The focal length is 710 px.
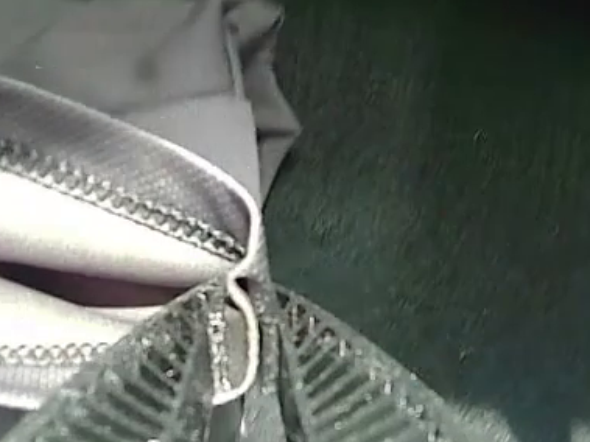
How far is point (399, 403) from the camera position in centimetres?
9.9

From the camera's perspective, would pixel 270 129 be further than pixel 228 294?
Yes

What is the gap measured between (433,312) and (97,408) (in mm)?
153

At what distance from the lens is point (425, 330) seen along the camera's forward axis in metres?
0.231

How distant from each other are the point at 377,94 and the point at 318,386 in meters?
0.149

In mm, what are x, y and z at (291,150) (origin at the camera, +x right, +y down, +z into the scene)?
(-1, -23, 226)

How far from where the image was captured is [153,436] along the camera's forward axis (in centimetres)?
9.5

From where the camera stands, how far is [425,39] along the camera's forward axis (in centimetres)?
24.0

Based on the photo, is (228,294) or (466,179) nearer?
(228,294)

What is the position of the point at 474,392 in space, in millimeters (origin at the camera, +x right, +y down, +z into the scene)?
(57, 55, 232)

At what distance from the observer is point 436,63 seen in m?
0.240

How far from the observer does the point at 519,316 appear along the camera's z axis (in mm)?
237

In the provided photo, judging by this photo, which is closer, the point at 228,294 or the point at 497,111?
the point at 228,294

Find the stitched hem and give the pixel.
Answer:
(69, 185)

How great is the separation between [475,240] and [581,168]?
47 mm

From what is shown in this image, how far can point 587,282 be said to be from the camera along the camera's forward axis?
0.244m

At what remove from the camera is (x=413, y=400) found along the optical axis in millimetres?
100
